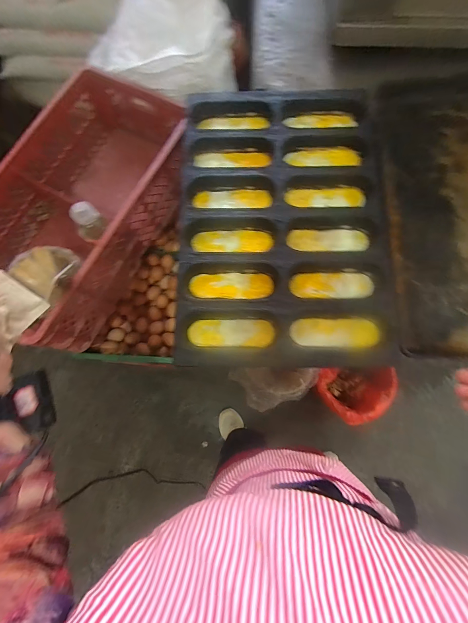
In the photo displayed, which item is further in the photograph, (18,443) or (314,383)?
(314,383)

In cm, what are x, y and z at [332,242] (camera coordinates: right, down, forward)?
(20.5, -14.3, 57.7)

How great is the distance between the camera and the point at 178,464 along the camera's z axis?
113.9cm

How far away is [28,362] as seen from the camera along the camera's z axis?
1.191 meters

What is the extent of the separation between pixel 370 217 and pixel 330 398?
651 mm

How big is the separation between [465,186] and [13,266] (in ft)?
3.307

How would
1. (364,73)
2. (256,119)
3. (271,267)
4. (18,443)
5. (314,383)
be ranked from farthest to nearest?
(314,383) → (364,73) → (256,119) → (271,267) → (18,443)

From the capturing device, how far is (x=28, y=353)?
46.03 inches

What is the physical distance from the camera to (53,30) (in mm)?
1322

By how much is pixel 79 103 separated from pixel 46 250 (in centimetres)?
41.4

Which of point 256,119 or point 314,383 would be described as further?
point 314,383

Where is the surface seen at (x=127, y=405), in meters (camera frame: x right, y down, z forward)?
(-0.481, 0.422, 1.251)

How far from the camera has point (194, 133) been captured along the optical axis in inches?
23.41

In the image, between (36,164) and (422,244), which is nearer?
(422,244)

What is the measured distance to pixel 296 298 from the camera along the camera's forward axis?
54.4 cm

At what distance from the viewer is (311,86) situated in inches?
28.69

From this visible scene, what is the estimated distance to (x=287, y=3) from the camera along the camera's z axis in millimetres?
763

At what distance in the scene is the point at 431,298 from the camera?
1.775 feet

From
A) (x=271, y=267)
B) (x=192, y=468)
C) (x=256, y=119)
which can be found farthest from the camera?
(x=192, y=468)

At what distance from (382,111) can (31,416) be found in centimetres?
85.9

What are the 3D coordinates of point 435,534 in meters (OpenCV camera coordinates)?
(0.809, 0.896, 1.112)

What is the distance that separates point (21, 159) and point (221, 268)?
574mm

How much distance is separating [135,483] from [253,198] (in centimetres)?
114.7
